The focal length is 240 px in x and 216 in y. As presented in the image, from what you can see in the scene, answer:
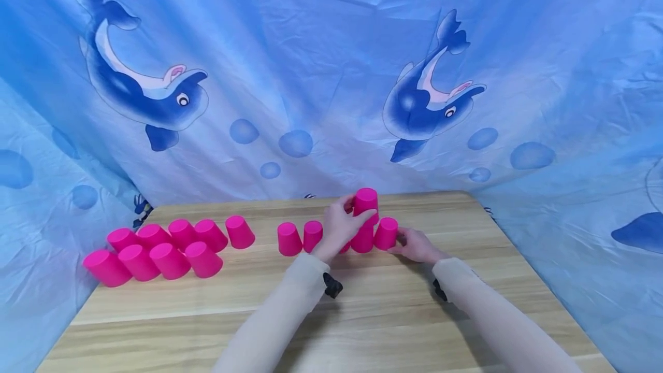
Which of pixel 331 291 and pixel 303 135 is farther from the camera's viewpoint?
pixel 303 135

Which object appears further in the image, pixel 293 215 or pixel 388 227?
pixel 293 215

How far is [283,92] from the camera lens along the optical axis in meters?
0.517

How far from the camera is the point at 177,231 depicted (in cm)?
56.5

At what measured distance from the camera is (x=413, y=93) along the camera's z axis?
0.529 m

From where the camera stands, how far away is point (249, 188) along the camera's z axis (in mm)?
728

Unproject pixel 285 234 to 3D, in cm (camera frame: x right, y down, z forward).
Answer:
(-11.8, 12.3, 55.1)

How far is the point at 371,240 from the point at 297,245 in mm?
185

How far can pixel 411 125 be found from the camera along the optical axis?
588 millimetres

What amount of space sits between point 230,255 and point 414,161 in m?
0.553

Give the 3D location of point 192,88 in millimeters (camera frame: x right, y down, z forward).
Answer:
(-308, -232, 513)

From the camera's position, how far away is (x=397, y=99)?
0.535 meters

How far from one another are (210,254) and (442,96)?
0.661m

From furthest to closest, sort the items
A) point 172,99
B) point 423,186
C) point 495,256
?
point 423,186 > point 495,256 > point 172,99

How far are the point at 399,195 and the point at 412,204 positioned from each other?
6.5 centimetres

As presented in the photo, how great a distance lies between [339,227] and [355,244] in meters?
0.196

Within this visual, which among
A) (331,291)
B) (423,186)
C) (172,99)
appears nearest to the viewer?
(331,291)

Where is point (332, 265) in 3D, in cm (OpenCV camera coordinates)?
(-1.0, 20.9, 57.1)

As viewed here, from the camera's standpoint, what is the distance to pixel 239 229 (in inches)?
23.16

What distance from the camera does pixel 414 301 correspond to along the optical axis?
0.517 metres

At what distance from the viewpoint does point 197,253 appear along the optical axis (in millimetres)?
516

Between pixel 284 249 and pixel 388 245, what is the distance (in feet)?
0.849
